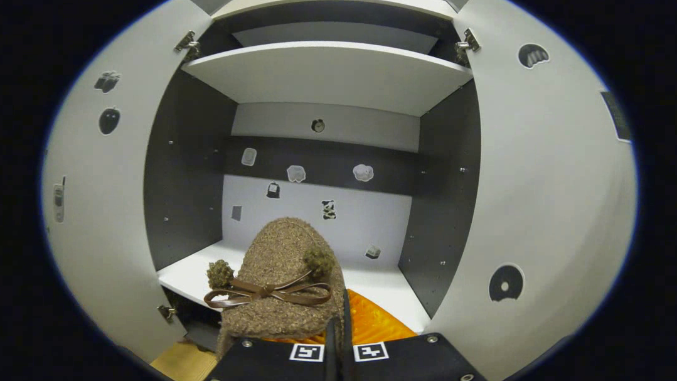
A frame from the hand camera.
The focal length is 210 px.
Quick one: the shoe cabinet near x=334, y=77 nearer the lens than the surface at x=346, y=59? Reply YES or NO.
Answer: NO.
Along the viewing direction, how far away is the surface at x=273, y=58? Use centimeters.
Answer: 25 centimeters.
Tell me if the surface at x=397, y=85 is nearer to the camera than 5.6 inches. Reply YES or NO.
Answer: NO.
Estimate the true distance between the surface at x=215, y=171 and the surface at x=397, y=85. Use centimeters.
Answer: 47 centimeters.
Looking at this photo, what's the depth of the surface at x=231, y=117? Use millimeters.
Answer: 455 millimeters.
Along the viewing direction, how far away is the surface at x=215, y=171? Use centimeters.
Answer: 44 centimeters.
